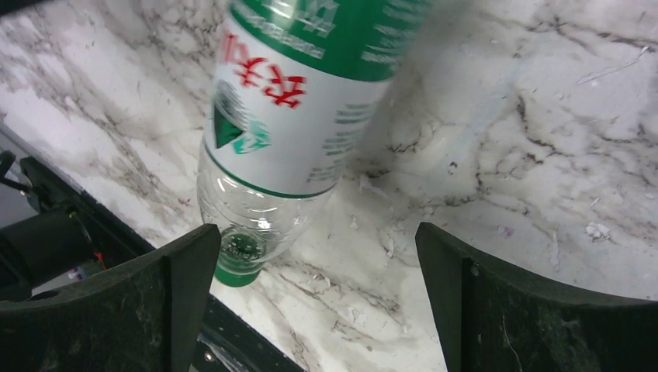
What forward distance along the gripper's pointing direction separates the fingertips from the green label located at (x=346, y=36)?
Around 1 centimeter to go.
Measure the sideways offset of the green label located at (x=346, y=36) from the jaws.
My estimate is 1 centimeter to the right.
Can you tell me the distance from the gripper's fingers to the bottle located at (x=311, y=52)?
The gap is 8 centimeters.
